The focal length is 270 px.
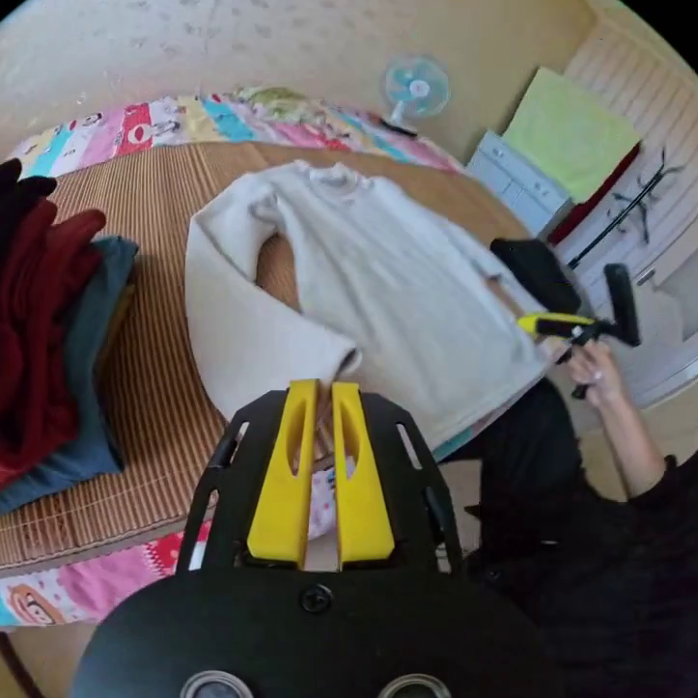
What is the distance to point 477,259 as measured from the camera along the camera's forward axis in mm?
643

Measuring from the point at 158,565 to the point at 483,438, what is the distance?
58.3 centimetres

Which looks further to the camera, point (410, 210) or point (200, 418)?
point (410, 210)

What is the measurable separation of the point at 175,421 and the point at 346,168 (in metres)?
0.72

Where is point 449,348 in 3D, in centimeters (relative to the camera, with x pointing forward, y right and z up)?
(43.7, 16.6, 0.4)

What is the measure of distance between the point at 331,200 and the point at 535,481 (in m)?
0.70

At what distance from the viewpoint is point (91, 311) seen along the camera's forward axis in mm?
199

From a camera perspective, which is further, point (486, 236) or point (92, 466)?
point (486, 236)

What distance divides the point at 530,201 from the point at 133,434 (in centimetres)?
248.4

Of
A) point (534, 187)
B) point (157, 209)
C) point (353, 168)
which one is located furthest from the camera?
point (534, 187)

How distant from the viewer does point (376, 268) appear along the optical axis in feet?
1.54

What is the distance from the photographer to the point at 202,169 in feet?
1.59

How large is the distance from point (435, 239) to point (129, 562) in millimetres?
751

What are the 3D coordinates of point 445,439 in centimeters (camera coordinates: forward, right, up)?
(34.9, 13.5, -12.1)

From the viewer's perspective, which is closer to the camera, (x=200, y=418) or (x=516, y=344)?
(x=200, y=418)

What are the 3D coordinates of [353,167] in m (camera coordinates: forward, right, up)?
(0.736, 0.024, 0.551)

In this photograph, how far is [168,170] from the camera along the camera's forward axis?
17.72 inches

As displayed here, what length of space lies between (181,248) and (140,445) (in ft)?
0.95

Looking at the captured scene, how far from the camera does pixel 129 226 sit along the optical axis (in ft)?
1.12

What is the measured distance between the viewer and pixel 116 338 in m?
0.25

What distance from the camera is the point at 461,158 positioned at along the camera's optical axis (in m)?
1.94

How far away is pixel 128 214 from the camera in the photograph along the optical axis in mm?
353

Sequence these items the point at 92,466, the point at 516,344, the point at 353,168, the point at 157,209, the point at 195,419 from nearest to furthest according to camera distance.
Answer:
the point at 92,466
the point at 195,419
the point at 157,209
the point at 516,344
the point at 353,168
